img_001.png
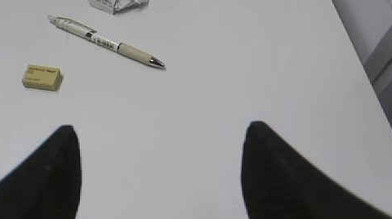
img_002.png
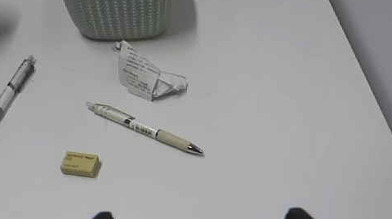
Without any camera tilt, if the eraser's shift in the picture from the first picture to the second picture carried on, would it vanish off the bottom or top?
bottom
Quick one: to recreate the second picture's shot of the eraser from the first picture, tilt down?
no
